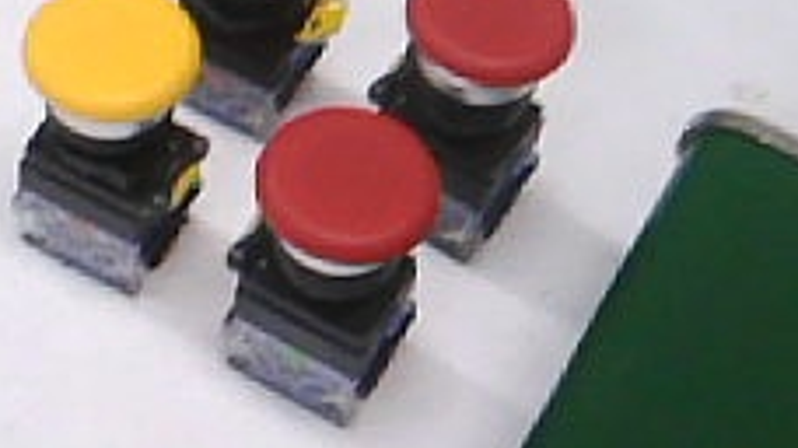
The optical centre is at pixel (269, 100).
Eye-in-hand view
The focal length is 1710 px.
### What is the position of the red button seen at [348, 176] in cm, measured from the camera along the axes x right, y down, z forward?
[1.6, 1.5, 34.6]

